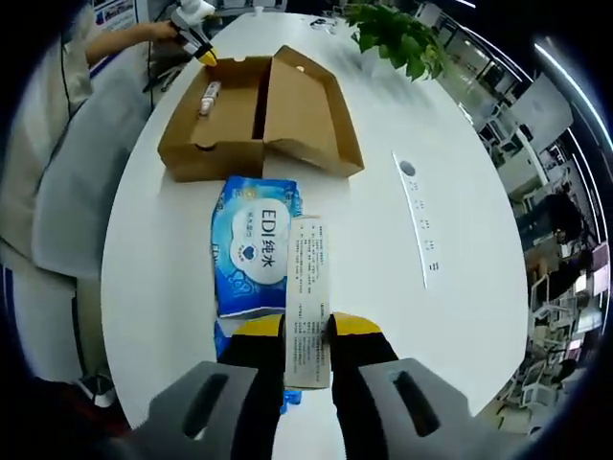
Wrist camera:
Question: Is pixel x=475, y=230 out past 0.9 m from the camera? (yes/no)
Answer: no

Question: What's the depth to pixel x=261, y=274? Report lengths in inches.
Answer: 9.1 in.

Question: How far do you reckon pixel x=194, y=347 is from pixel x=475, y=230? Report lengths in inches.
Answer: My estimate is 24.2 in.

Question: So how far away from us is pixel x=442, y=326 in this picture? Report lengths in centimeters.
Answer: Somewhere near 27.7 cm.

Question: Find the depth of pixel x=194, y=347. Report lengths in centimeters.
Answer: That's 20.7 cm.

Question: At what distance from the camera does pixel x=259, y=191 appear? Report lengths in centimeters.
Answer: 26.3 cm or so.

